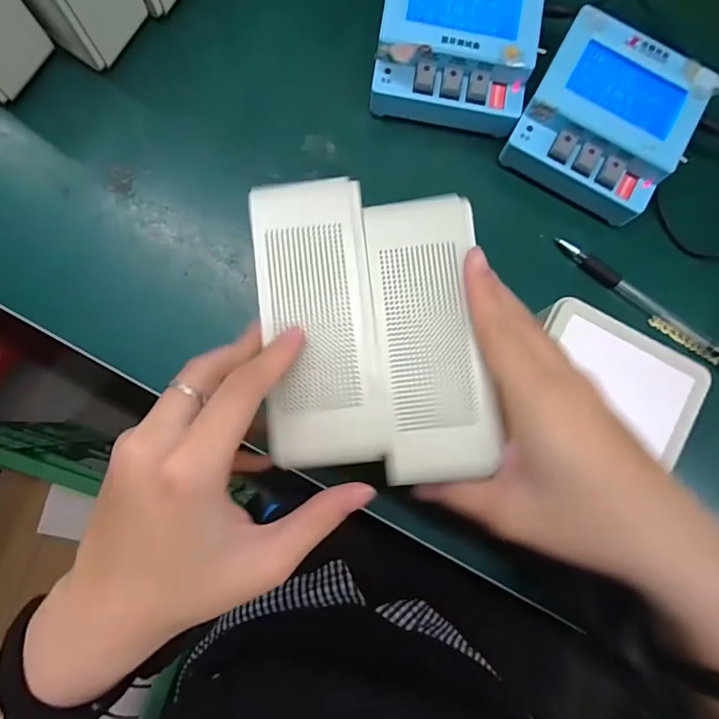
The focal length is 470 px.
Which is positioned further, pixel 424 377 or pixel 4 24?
pixel 4 24

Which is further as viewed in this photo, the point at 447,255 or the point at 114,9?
the point at 114,9

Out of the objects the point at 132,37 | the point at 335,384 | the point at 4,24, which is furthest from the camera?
the point at 132,37

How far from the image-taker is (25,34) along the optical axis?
0.313m

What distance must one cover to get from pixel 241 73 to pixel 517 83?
193mm

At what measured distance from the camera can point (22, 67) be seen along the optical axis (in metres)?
0.322

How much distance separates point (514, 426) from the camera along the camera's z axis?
0.671 feet

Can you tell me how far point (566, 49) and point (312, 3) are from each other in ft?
0.582

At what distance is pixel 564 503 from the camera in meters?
0.193

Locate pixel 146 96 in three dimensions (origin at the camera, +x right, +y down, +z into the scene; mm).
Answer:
(-151, -186, 341)

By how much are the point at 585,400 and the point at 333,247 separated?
0.133m

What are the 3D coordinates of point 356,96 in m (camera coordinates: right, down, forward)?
(-0.002, -0.187, 0.340)

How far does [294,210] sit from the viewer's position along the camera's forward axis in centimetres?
22.9

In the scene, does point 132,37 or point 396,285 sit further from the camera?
point 132,37

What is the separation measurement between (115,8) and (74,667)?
1.241 ft

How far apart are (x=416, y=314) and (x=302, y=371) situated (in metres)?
0.061

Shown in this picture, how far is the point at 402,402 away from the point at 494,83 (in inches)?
9.32

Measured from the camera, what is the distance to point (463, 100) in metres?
0.317

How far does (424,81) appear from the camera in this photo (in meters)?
0.314

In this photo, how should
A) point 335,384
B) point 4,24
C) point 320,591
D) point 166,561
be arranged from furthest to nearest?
point 320,591
point 4,24
point 335,384
point 166,561

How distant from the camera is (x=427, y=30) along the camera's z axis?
0.302 meters

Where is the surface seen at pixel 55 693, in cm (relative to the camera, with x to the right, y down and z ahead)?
(-12.2, 13.4, 19.1)

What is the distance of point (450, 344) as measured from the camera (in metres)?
0.225
